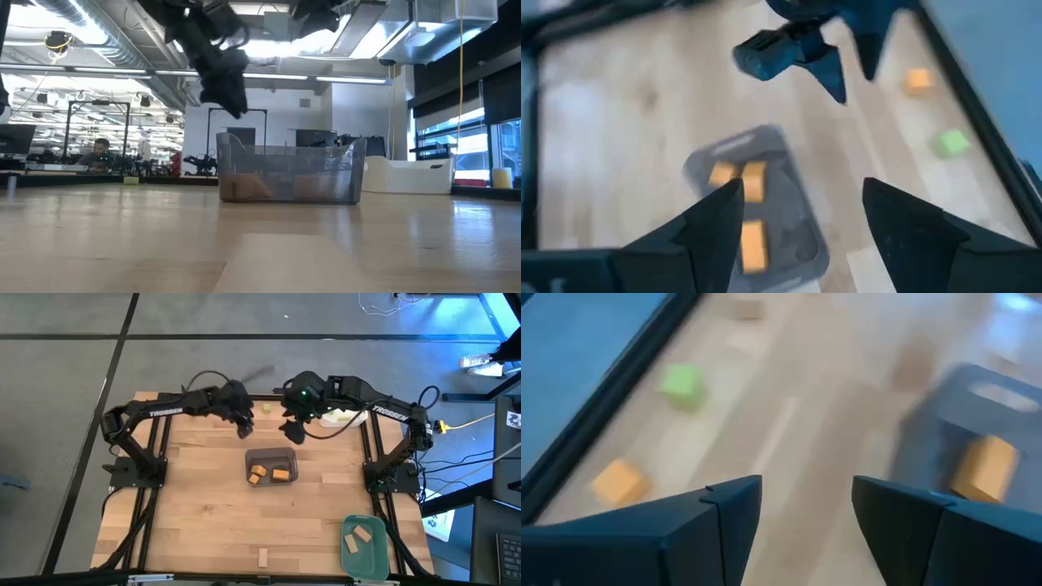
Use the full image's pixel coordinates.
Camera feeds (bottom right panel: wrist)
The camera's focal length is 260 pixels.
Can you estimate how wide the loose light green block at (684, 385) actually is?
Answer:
Around 46 mm.
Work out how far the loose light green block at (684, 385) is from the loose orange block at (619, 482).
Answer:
Around 105 mm.
